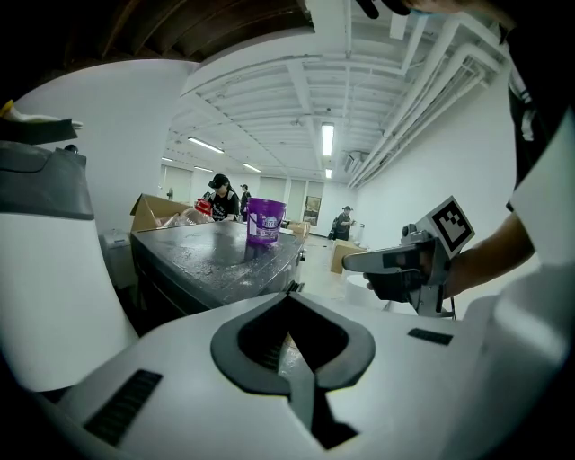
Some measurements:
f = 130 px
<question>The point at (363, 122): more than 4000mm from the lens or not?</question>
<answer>No</answer>
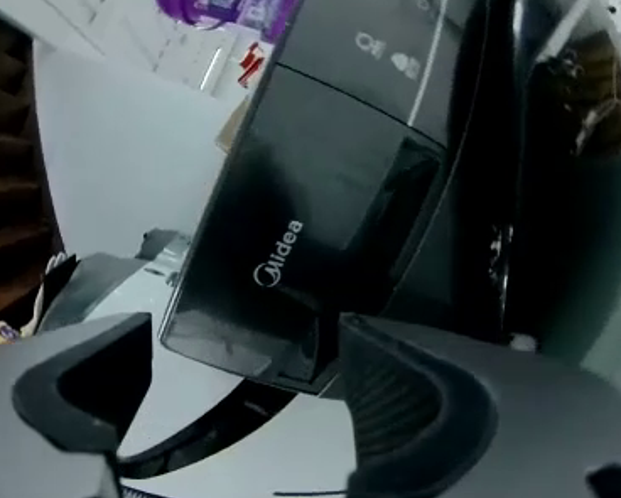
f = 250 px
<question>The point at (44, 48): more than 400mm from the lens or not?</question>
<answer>Yes</answer>
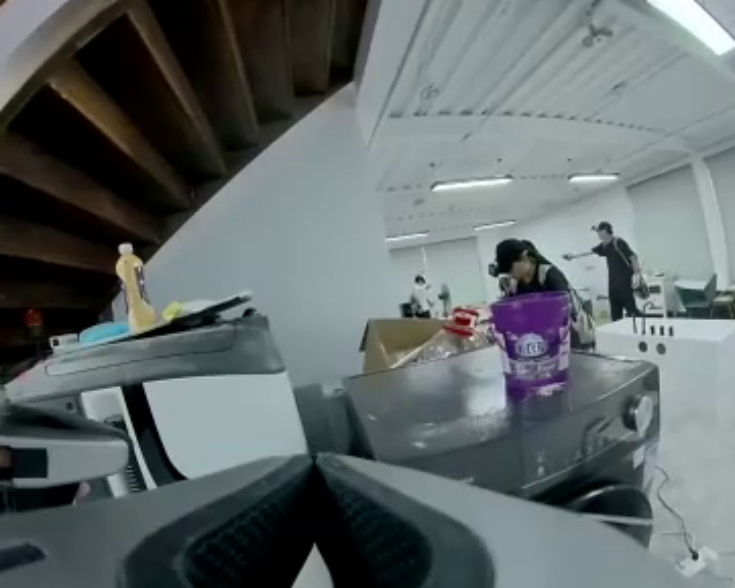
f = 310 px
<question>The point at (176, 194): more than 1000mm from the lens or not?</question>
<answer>Yes</answer>
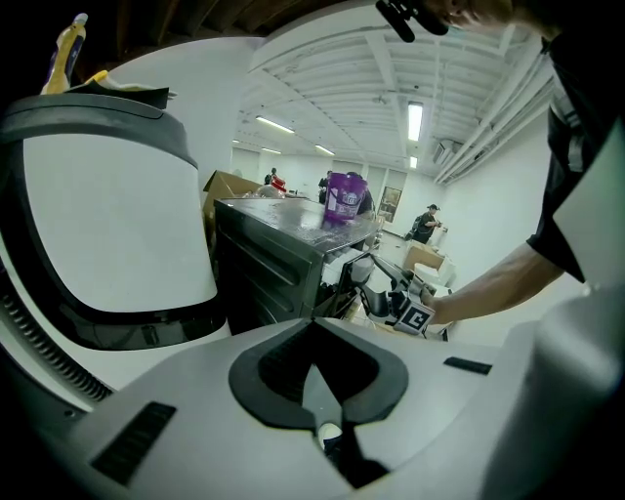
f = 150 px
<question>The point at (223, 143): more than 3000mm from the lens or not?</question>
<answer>No</answer>
